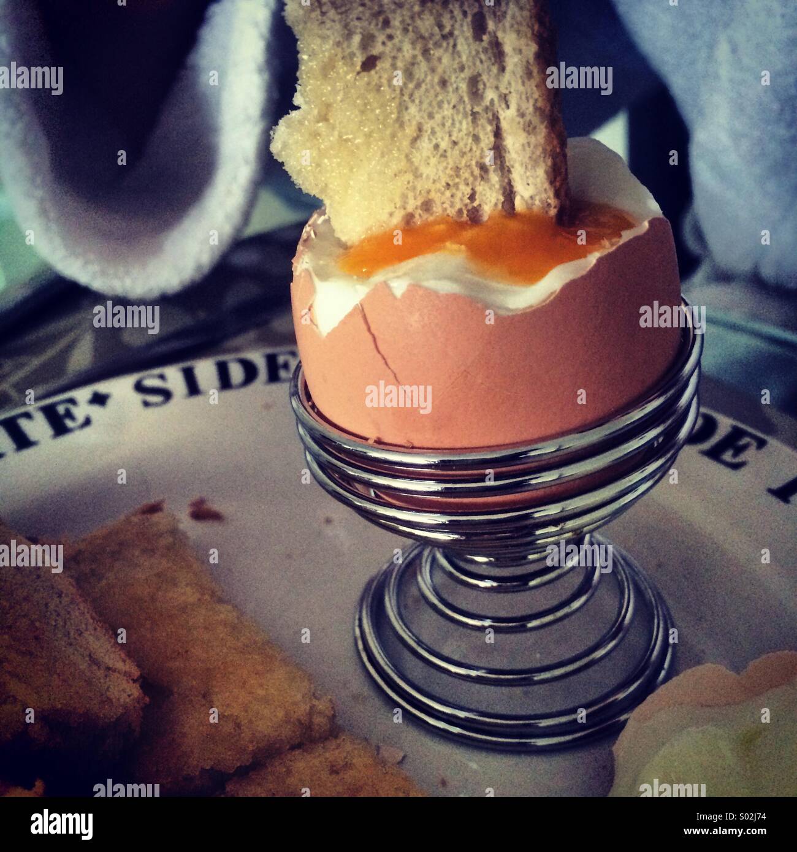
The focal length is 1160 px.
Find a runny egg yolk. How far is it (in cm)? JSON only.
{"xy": [495, 243], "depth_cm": 12.4}
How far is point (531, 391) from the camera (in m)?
0.123
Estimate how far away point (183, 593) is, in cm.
15.9
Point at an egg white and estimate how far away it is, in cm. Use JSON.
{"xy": [457, 268], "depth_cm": 12.1}
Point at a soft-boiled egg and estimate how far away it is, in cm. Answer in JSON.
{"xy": [489, 316], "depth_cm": 11.9}
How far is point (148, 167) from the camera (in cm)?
20.7
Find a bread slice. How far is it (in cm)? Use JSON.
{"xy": [194, 658], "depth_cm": 14.7}
